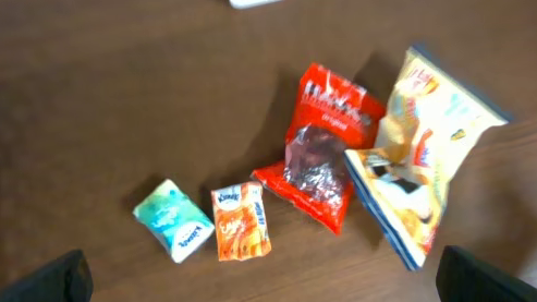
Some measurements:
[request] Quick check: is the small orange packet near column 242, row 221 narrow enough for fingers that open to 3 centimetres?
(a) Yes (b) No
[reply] b
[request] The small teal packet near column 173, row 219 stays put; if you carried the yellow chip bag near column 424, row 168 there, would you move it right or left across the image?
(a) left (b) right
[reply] a
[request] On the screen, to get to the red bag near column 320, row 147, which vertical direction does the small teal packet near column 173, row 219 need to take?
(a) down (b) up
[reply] b
